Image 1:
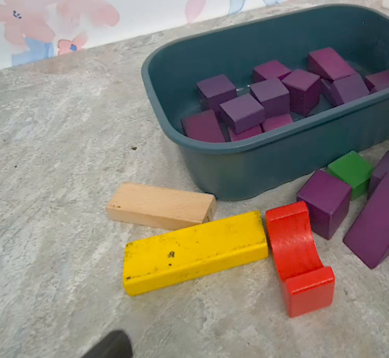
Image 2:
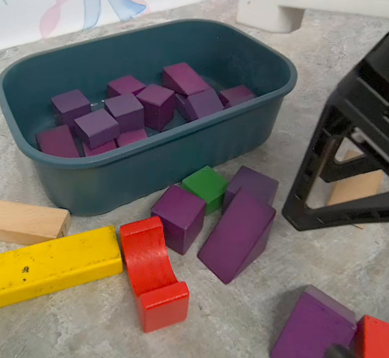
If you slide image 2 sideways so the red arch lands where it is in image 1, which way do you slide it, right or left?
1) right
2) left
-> 1)
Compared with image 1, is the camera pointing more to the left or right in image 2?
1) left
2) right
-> 2)
